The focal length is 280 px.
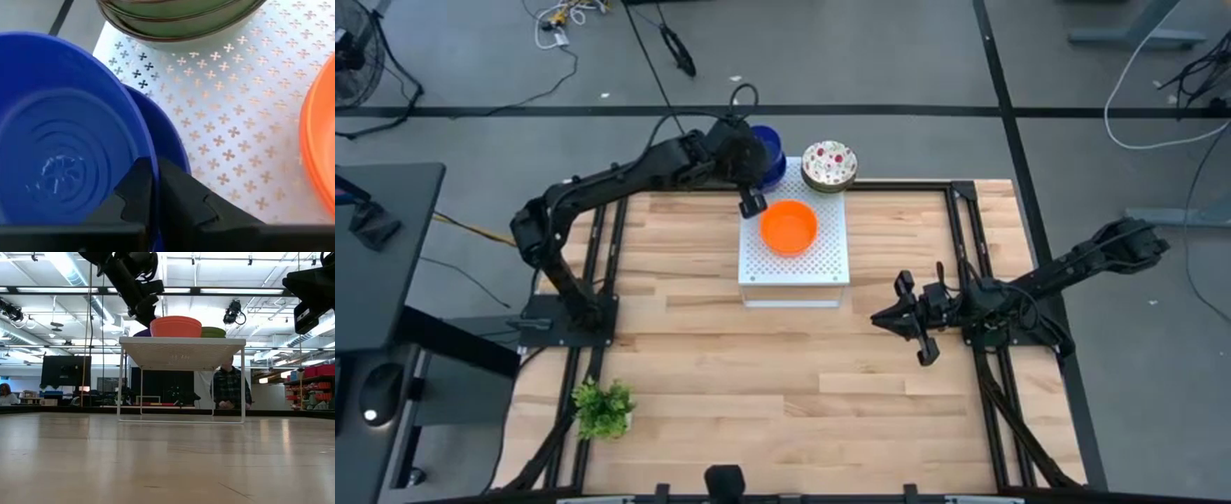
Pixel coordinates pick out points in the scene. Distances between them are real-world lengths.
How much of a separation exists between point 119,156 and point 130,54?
10.4cm

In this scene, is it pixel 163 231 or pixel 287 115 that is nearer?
pixel 163 231

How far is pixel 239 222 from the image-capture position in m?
0.063

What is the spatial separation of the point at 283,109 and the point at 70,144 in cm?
12.9

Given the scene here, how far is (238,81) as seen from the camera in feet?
0.628

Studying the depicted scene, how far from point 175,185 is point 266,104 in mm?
121

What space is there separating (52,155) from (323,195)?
0.124 meters

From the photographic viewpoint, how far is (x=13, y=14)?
1.768 meters

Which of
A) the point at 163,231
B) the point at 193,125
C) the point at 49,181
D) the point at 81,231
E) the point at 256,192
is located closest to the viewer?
the point at 81,231

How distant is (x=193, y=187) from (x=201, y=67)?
133 mm

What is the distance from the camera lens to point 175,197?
0.076 meters

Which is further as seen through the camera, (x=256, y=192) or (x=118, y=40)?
(x=118, y=40)

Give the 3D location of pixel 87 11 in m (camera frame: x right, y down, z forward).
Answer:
(-0.495, -0.705, 1.643)

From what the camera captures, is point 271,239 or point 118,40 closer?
point 271,239

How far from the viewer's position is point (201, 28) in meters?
0.153

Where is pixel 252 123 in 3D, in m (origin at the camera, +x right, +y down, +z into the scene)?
(0.052, -0.002, 0.180)

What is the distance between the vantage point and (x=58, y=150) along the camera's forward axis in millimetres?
141

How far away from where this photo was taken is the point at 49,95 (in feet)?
0.453

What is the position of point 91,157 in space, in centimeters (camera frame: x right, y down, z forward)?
(-3.9, 1.6, 13.9)

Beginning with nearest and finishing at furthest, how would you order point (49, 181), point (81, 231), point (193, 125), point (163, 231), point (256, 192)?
1. point (81, 231)
2. point (163, 231)
3. point (49, 181)
4. point (256, 192)
5. point (193, 125)

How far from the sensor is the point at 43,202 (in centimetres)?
14.0

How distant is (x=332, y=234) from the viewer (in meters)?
0.037

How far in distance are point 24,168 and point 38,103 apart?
0.120ft
